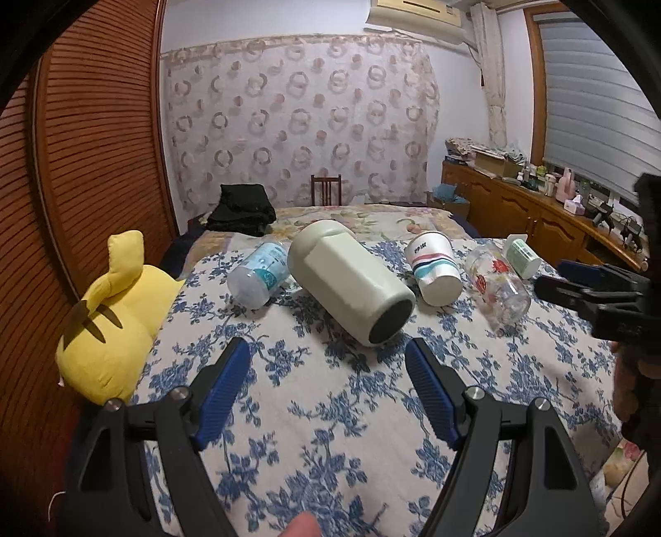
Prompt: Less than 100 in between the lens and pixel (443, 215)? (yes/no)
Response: Yes

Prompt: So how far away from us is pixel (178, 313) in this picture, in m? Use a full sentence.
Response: In this image, the depth of pixel (178, 313) is roughly 0.282 m.

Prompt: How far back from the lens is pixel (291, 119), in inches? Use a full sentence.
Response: Measured from the camera, pixel (291, 119) is 67.5 in away.

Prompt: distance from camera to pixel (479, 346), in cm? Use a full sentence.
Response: The range from the camera to pixel (479, 346) is 23.7 cm.

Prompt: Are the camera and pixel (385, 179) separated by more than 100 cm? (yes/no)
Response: Yes

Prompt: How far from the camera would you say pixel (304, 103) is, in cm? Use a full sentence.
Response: From the lens, pixel (304, 103) is about 166.1 cm away.

